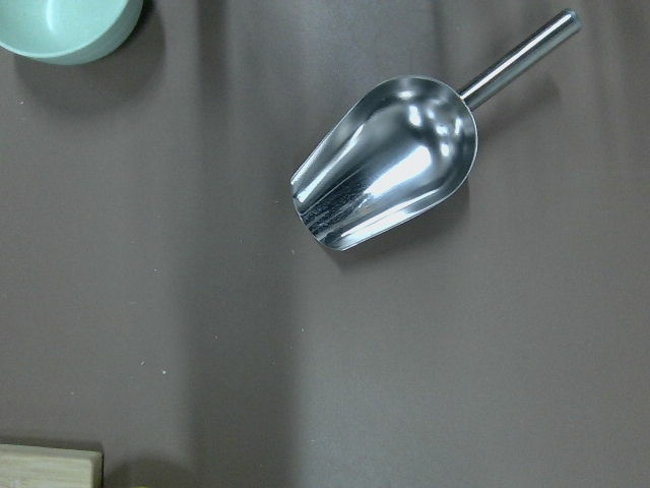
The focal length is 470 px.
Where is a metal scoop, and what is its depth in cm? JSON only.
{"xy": [391, 164], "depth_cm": 34.8}
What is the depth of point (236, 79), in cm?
39.0
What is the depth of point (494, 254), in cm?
36.6
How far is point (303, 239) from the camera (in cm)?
37.8
